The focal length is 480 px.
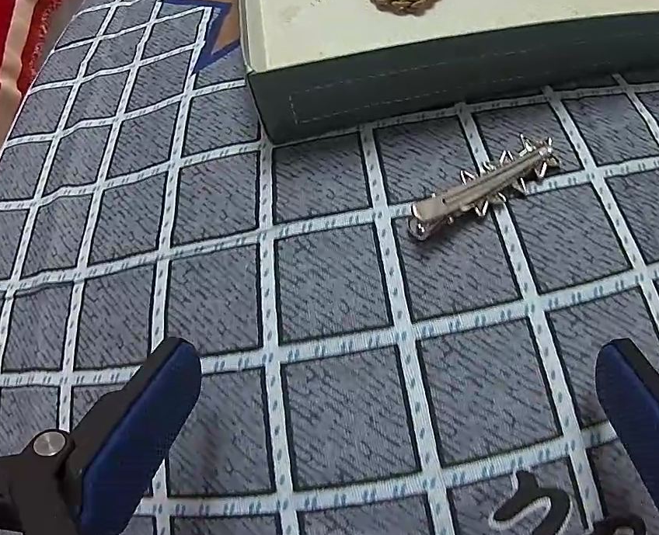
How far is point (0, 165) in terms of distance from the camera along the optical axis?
0.206m

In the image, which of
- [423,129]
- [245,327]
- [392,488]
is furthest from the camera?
[423,129]

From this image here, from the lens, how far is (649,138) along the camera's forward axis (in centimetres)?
15.4

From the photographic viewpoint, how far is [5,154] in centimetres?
21.0

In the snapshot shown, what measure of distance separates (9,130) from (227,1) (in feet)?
0.487

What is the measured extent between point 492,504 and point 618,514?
0.035m

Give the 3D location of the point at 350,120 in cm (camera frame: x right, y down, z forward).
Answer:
(0.7, -5.5, 17.5)

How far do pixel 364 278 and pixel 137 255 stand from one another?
0.275 ft

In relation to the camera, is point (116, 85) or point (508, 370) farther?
point (116, 85)

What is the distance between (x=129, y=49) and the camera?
0.241 metres

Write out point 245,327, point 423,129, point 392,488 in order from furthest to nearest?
point 423,129 > point 245,327 > point 392,488

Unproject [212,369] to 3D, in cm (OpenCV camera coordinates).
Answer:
(-3.6, 3.1, 14.1)

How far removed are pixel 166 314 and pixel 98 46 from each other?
0.649 feet

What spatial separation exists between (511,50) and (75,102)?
0.720 ft

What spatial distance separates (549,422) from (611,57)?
152mm

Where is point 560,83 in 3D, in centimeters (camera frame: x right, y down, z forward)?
(9.7, -7.7, 17.4)

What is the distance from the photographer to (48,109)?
22.5 centimetres

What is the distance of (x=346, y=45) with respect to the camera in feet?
0.660

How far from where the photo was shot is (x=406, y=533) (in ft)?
0.359

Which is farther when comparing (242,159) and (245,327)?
(242,159)

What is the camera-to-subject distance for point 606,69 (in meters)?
0.170

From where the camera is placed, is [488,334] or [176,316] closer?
[488,334]

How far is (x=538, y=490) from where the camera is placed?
0.353ft
